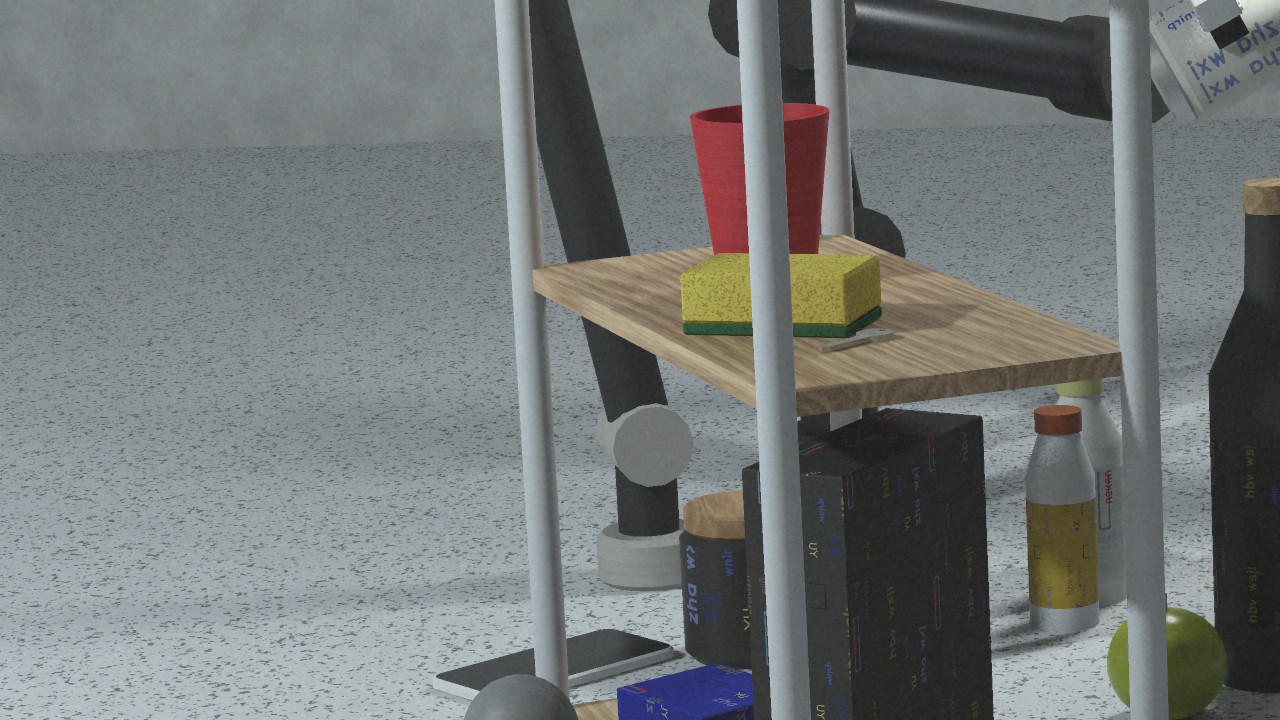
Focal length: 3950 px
[request] depth of the bottle at (1061, 524)
I need it in metres.
[reply] Roughly 2.49 metres.
[request] Depth reading at the key at (859, 339)? I need it in metres.
[reply] Roughly 2.03 metres.
[request] What's farther from the viewpoint: the sponge at (817, 295) or the phone at (583, 662)?
[reply] The phone.
[request] Compute the depth of the spot at (1093, 506) in camera coordinates. I need it in metres.
[reply] Roughly 2.50 metres.
[request] If I'm looking through this camera, how far away is the spot at (1245, 617)? I need it in metres.
[reply] Roughly 2.34 metres.
